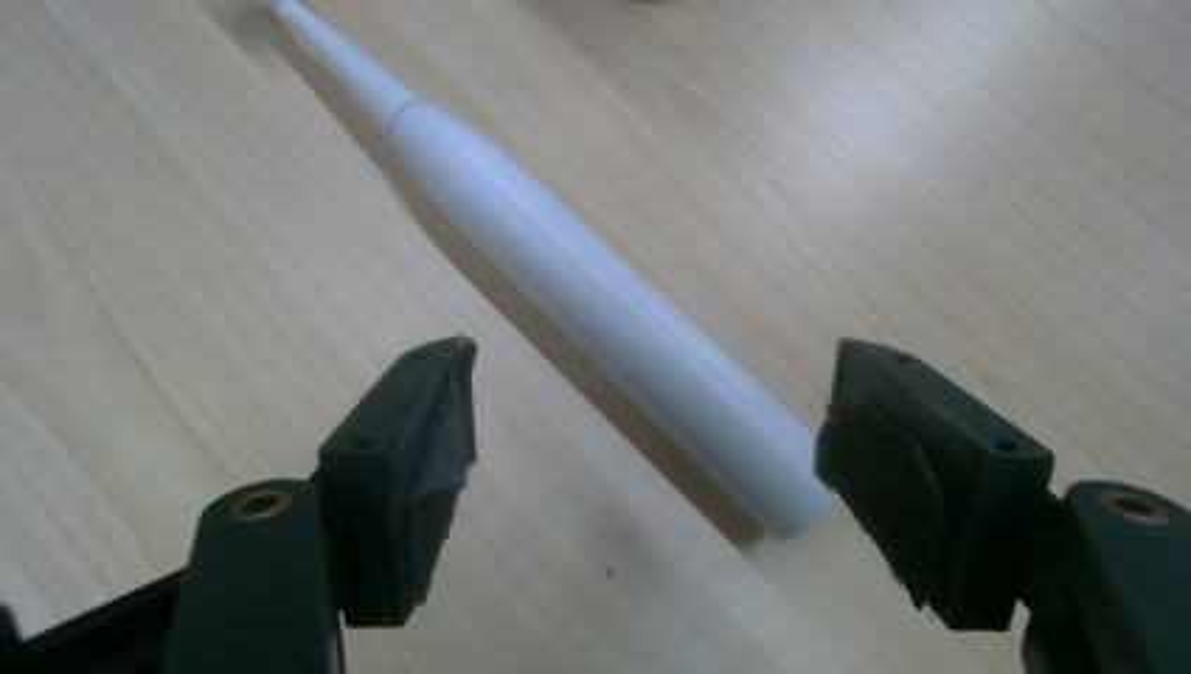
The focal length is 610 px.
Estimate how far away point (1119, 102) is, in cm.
28.8
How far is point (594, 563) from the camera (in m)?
0.15
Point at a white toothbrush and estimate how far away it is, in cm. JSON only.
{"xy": [742, 436], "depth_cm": 14.8}
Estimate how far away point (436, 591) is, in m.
0.14
